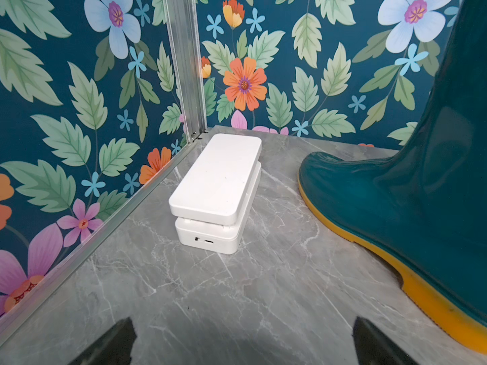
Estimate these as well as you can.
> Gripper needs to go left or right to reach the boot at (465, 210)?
The boot at (465, 210) is positioned to the gripper's right.
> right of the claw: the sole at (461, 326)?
yes
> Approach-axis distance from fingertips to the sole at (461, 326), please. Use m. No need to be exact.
Counting only the direction the gripper points, the sole at (461, 326) is ahead of the jaw tips by 0.05 meters.
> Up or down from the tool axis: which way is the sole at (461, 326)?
In the gripper's frame, the vertical direction toward the sole at (461, 326) is down.
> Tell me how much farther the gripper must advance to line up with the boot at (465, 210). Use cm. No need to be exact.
The boot at (465, 210) lies ahead of the gripper tips, along the gripper axis, by 7 centimeters.
